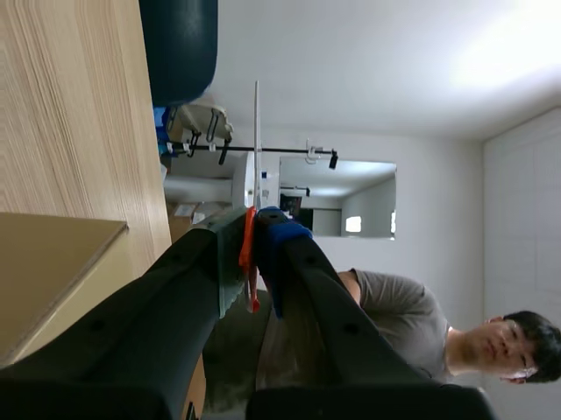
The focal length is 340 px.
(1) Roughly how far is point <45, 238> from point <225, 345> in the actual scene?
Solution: 100.0 cm
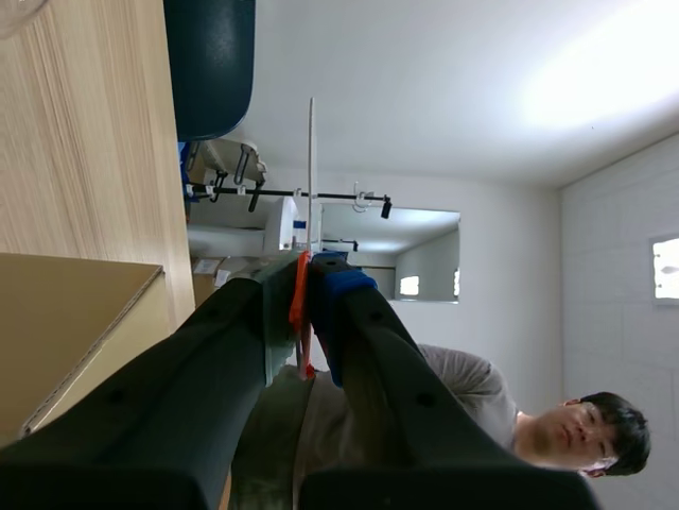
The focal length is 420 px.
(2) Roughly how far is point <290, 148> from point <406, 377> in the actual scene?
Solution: 225.9 cm
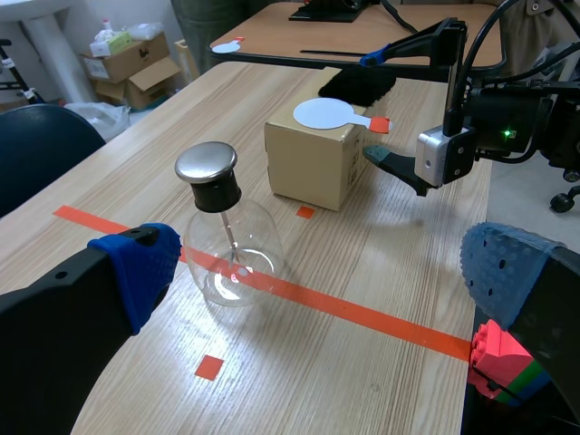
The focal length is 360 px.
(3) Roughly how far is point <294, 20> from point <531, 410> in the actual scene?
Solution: 106.3 cm
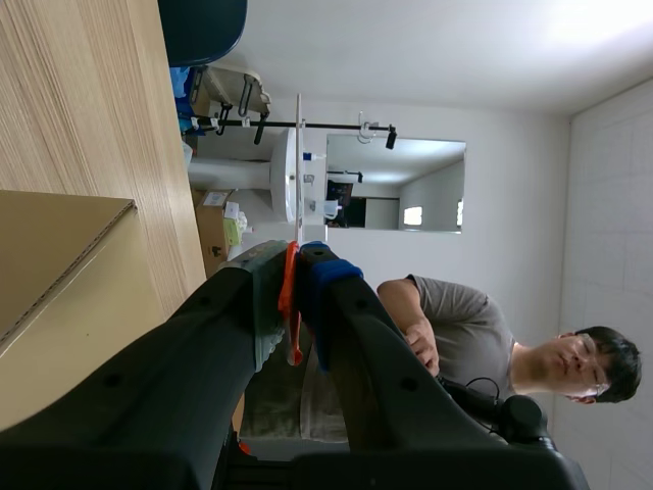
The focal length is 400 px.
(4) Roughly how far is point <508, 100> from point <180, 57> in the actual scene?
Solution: 219.7 cm
